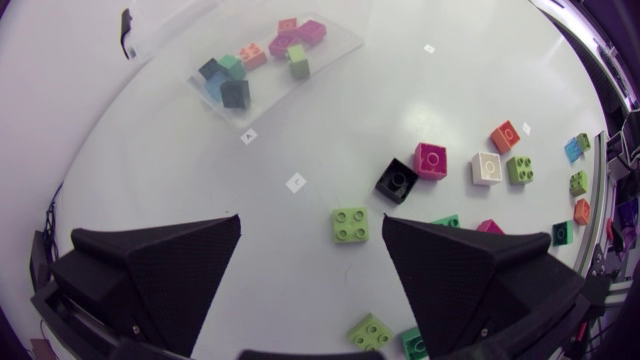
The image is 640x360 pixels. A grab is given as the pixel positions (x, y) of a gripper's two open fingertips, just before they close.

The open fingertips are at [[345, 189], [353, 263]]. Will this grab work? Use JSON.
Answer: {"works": true}

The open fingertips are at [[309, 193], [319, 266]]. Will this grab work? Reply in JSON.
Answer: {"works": false, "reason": "misses"}

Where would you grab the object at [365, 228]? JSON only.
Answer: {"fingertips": [[322, 226], [377, 224]]}

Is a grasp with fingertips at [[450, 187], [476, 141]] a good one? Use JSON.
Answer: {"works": false, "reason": "slips"}

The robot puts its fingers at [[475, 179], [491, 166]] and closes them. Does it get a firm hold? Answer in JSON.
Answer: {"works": false, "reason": "too_narrow"}

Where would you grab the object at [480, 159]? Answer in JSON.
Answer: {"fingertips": [[468, 195], [494, 151]]}

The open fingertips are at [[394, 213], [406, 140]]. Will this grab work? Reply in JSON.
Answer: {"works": true}

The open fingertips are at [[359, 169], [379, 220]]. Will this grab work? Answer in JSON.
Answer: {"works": false, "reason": "slips"}

